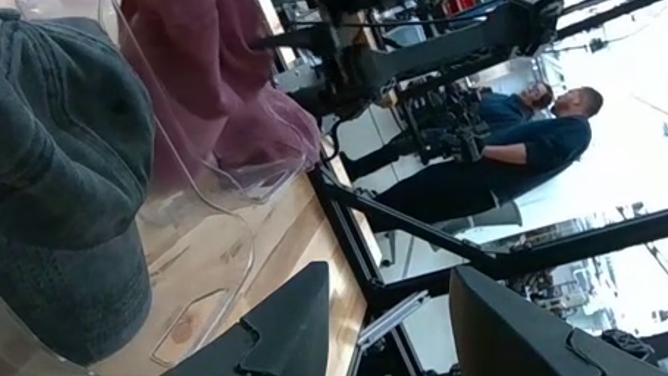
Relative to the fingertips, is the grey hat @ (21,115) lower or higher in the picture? Higher.
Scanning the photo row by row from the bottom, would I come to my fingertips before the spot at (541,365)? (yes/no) No.
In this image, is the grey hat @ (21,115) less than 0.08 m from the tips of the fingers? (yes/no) No.
